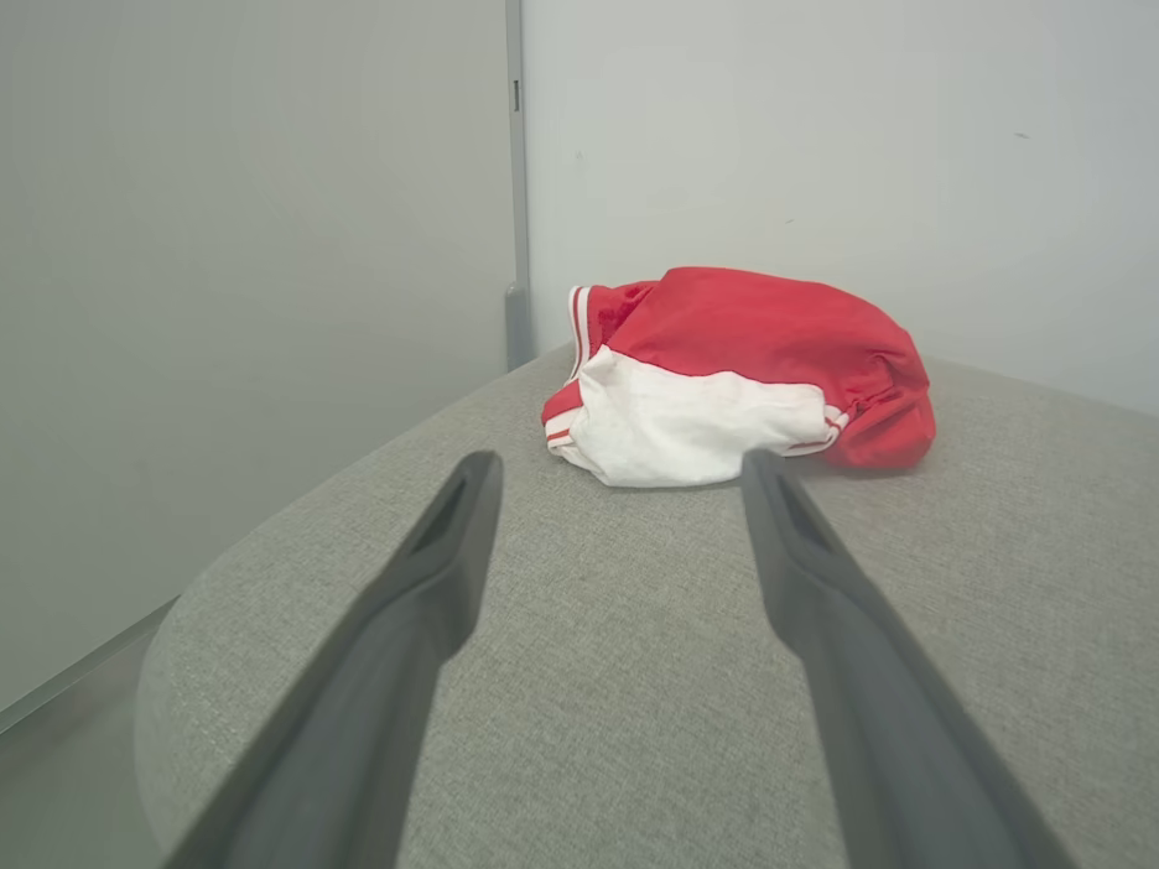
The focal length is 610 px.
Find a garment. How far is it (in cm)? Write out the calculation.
Position in the image: (746, 347)
Endpoints: (561, 388), (920, 357)
Size in the image = √((920 − 561)² + (388 − 357)²) = 360 px
Physical size ≈ 19.0 cm
Depth = focal length × physical size ÷ size in the image = 610 × 19.0 ÷ 360 = 32.2 cm
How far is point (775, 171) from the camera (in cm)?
68.8
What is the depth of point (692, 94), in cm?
69.9
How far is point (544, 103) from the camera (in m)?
0.809
